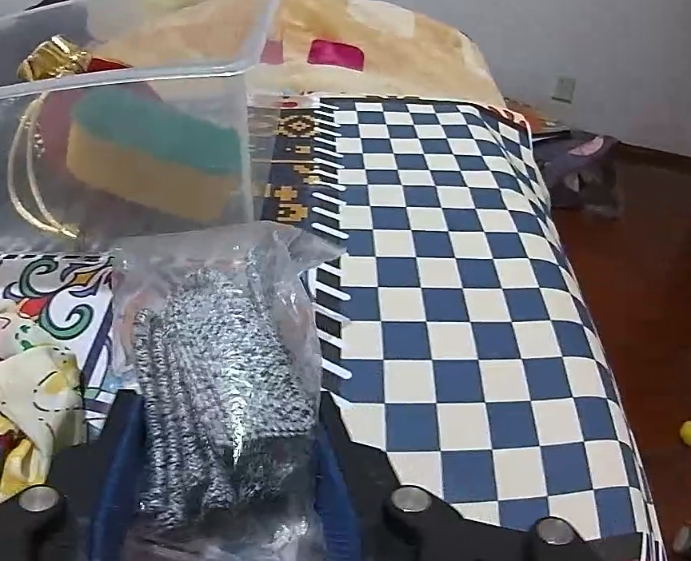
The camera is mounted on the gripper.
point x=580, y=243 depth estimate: 52.4 inches.
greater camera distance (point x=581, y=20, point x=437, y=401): Point x=581, y=20.
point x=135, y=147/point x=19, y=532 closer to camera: Point x=19, y=532.
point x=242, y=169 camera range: 5.7 inches.
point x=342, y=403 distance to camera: 5.3 inches.
